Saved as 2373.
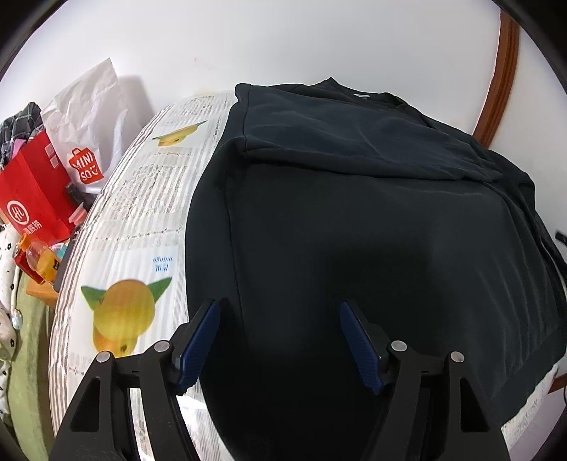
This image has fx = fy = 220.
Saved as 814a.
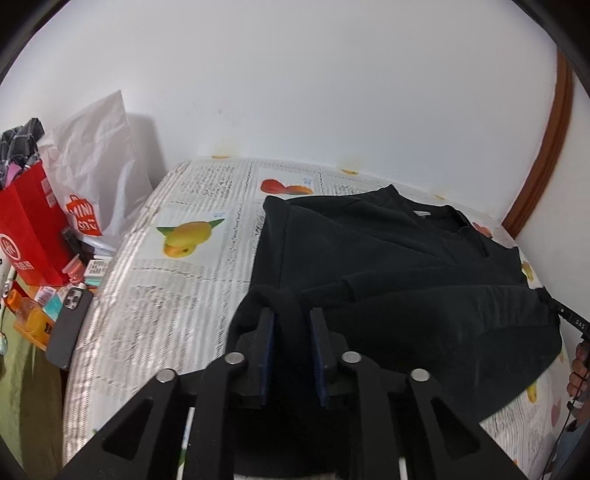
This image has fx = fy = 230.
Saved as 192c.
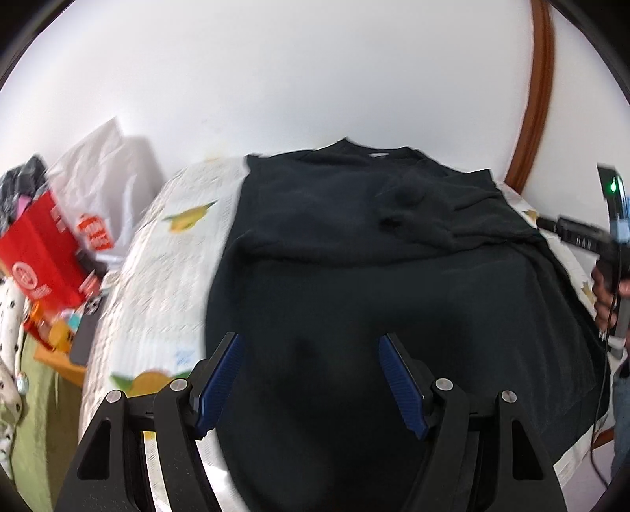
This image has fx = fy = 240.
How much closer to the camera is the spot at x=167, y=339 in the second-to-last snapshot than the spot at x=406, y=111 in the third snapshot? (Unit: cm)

26.3 cm

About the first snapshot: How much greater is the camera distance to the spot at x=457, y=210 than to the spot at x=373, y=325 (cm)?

8.3 cm

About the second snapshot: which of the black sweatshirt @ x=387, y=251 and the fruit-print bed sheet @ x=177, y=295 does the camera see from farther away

The black sweatshirt

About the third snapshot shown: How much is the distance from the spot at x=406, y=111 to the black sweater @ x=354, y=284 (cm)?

46.1 cm

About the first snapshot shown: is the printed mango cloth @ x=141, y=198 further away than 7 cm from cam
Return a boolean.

True

